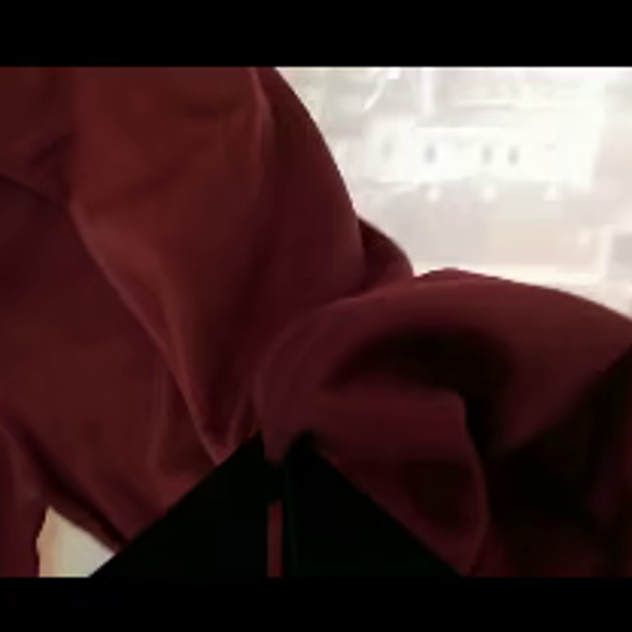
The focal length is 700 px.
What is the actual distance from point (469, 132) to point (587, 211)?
51 millimetres

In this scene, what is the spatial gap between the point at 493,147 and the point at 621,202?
0.05m

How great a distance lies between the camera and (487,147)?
25.5 cm

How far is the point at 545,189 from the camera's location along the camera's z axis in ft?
0.80

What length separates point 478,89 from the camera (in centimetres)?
25.7

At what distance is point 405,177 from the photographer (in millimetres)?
272

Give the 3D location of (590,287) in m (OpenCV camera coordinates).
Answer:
(0.090, -0.009, 0.237)

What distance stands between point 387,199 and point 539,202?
0.185 ft

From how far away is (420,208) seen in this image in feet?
0.88

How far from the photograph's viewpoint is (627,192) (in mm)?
233

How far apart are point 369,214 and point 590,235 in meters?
0.08

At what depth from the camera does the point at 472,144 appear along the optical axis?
0.847 feet

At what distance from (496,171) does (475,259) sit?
0.03 metres

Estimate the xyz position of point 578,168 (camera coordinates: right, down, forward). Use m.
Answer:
(0.086, -0.048, 0.240)

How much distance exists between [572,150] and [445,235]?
50 millimetres

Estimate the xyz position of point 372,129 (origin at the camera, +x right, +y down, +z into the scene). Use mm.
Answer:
(22, -72, 278)

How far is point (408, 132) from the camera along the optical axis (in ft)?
0.89

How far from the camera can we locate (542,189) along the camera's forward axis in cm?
24.6
